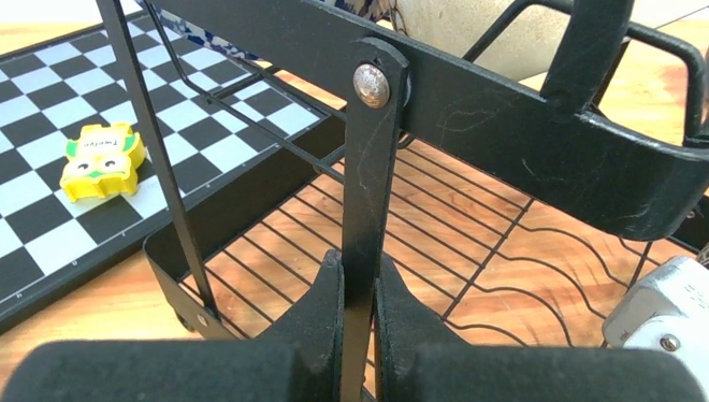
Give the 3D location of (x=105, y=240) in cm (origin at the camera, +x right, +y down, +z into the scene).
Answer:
(-17.7, 2.8, 33.2)

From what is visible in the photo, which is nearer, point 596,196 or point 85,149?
point 596,196

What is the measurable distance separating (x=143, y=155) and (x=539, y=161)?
37.5 cm

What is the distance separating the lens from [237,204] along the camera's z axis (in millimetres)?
353

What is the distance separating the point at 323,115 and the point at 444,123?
0.37 meters

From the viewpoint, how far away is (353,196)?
102mm

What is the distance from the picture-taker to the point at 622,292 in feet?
1.11

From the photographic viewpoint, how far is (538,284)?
13.49 inches

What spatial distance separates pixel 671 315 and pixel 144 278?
1.037 ft

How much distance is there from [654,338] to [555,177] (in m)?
0.12

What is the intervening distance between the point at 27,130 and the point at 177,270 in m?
0.22

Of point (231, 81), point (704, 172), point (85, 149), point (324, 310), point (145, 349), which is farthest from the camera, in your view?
point (231, 81)

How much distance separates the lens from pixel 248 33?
0.327 feet

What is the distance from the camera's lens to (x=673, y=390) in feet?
0.10

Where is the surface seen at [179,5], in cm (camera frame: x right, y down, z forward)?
(-4.1, -4.5, 10.8)

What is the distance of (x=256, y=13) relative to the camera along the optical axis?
3.74 inches

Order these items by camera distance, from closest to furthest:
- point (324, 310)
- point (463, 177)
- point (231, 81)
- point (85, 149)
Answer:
point (324, 310) < point (85, 149) < point (463, 177) < point (231, 81)

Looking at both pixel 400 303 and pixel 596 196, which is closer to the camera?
pixel 596 196

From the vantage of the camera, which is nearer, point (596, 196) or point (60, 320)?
point (596, 196)

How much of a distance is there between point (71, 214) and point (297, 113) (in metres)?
0.20

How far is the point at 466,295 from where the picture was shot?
0.34 meters

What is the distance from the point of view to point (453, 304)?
0.33 meters

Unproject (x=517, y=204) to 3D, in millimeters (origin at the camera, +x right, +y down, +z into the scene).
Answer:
(141, 3, 398)
